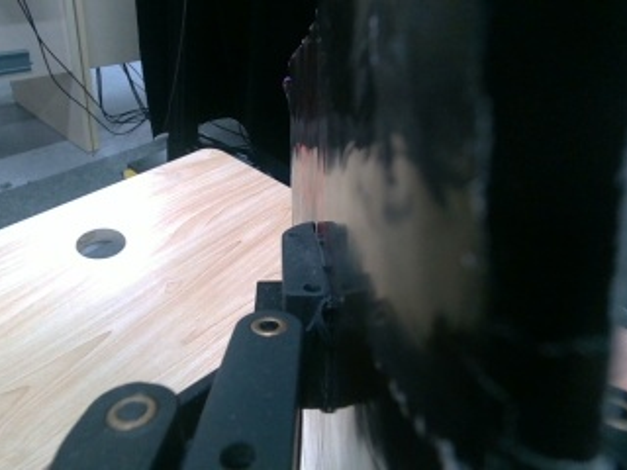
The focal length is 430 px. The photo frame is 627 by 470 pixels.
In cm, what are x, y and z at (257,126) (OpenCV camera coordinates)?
(-21.4, -41.2, 160.1)

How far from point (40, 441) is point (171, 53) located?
1325 mm

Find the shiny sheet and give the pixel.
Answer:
[396, 257]

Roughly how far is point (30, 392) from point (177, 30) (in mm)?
1269

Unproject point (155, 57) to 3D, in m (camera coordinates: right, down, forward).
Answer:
(-0.519, -0.582, 1.357)

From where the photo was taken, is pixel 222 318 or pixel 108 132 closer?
pixel 222 318

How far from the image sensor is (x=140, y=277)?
409mm

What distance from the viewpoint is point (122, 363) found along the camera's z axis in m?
0.34

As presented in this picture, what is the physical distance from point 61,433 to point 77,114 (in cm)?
156.6

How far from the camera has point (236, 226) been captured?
0.50m

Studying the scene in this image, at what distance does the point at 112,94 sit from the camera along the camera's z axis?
5.611ft

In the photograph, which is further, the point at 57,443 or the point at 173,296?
the point at 173,296

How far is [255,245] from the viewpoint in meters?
0.48

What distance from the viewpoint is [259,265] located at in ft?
1.50

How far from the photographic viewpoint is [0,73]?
1.23 m

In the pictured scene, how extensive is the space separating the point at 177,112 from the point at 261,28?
15.99 inches

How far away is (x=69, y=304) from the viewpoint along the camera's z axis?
368mm

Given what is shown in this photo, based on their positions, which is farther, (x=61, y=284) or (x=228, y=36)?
(x=228, y=36)
